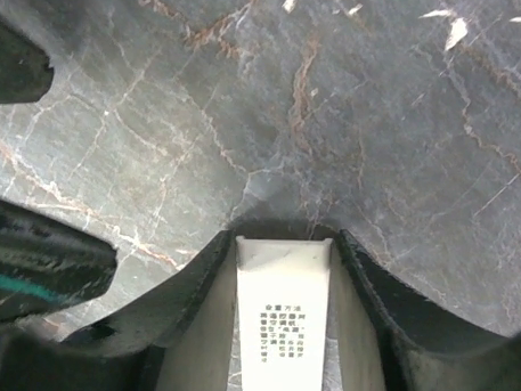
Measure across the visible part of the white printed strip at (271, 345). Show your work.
True size ≈ 2.9 cm
Edge pixels: (241, 345), (324, 345)
Size in the image = 324 − 241 = 83 px
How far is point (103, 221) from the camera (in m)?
0.150
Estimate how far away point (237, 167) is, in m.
0.141
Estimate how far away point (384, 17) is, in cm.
12.2
